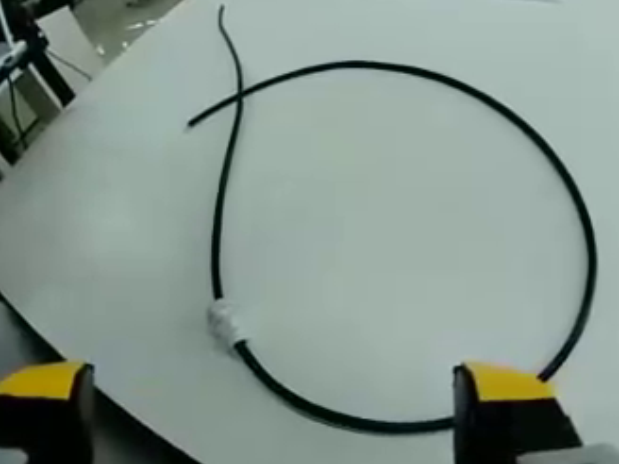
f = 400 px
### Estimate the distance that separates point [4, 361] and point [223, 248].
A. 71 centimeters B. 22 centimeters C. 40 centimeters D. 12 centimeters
B.

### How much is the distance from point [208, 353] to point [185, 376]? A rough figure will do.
2 centimeters

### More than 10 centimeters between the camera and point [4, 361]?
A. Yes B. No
A.

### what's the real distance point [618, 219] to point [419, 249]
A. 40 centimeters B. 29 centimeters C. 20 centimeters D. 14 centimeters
D.

